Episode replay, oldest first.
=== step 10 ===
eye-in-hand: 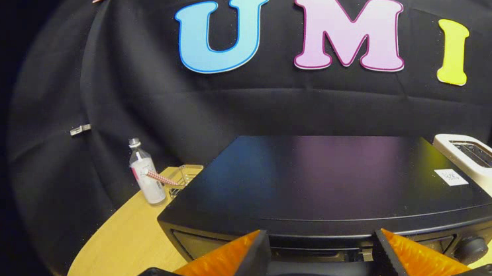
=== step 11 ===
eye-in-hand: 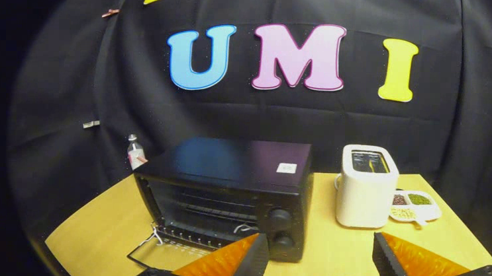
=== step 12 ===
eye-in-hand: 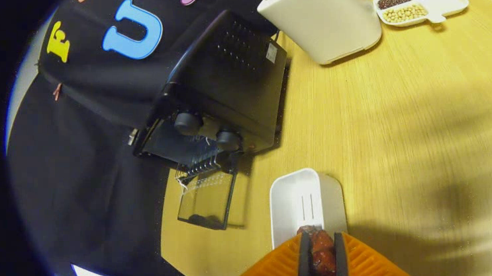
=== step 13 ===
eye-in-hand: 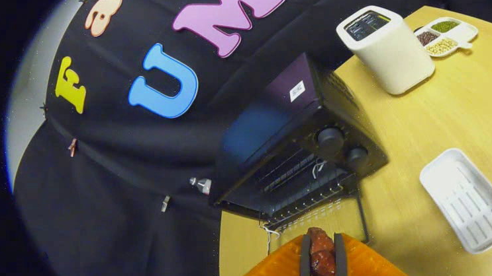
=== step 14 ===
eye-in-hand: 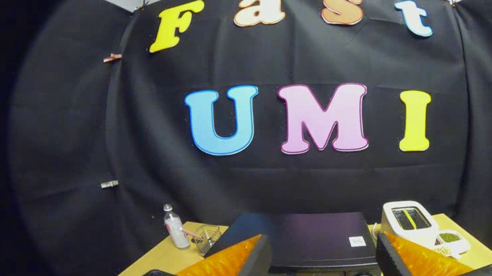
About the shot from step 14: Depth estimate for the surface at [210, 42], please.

From the lens, the surface at [210, 42] is about 97.9 cm away.

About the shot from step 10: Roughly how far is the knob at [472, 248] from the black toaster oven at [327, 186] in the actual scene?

The distance from the knob at [472, 248] to the black toaster oven at [327, 186] is 16.4 cm.

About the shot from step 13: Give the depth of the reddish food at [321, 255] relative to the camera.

The range from the camera to the reddish food at [321, 255] is 9.7 cm.

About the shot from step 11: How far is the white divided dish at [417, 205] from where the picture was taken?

The distance from the camera to the white divided dish at [417, 205] comes out to 38.8 cm.

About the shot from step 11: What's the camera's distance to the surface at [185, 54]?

From where the picture was taken, the surface at [185, 54] is about 88.9 cm away.

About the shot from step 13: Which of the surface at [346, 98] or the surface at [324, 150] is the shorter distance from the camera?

From the camera's viewpoint, the closer of the surface at [346, 98] and the surface at [324, 150] is the surface at [324, 150].

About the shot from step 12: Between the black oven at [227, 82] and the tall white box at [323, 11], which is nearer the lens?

Out of the tall white box at [323, 11] and the black oven at [227, 82], closest to the camera is the tall white box.

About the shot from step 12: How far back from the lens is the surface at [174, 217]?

By my estimate, the surface at [174, 217] is 70.1 cm from the camera.

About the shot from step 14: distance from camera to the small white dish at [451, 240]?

Relative to the camera, the small white dish at [451, 240] sits at a depth of 34.3 cm.

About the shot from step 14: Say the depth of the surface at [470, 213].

The estimated depth of the surface at [470, 213] from the camera is 59.8 cm.

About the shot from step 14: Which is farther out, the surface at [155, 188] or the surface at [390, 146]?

Of the pair the surface at [155, 188] and the surface at [390, 146], the one farther out is the surface at [155, 188].

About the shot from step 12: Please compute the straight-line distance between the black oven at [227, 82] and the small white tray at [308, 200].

The estimated distance from the small white tray at [308, 200] to the black oven at [227, 82] is 20.8 cm.

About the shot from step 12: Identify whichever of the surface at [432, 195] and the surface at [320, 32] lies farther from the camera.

Measured from the camera, the farther of the surface at [432, 195] and the surface at [320, 32] is the surface at [320, 32].

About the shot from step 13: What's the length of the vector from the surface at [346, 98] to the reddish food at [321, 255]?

The estimated distance from the reddish food at [321, 255] to the surface at [346, 98] is 31.3 cm.

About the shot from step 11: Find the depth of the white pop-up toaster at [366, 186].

The white pop-up toaster at [366, 186] sits 37.2 cm from the camera.

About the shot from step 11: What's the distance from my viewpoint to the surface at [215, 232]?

The distance between the lens and the surface at [215, 232] is 40.1 cm.

